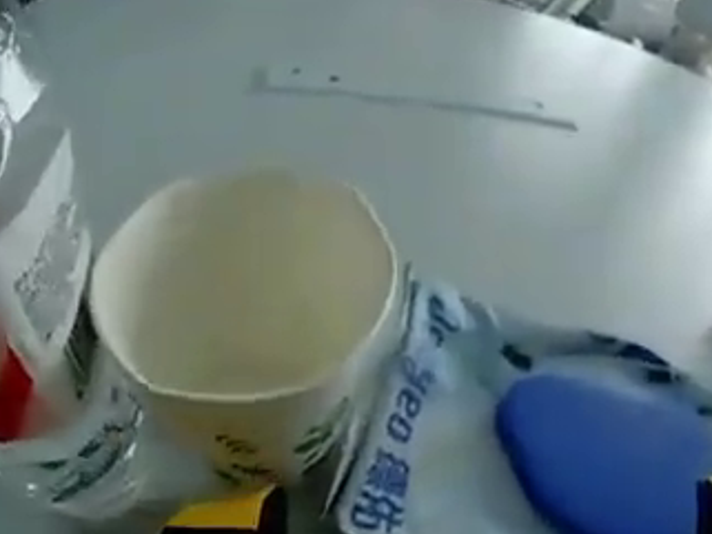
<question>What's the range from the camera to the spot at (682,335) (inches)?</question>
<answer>8.6 inches or so.</answer>
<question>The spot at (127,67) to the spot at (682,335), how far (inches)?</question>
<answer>Around 18.6 inches.</answer>
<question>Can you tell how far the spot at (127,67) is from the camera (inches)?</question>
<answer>About 14.2 inches from the camera.</answer>
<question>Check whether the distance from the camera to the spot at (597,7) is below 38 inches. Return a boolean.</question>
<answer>False</answer>
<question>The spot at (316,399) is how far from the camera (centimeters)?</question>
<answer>Roughly 9.3 centimeters.</answer>
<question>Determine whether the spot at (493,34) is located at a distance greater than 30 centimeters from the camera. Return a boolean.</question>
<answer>True</answer>
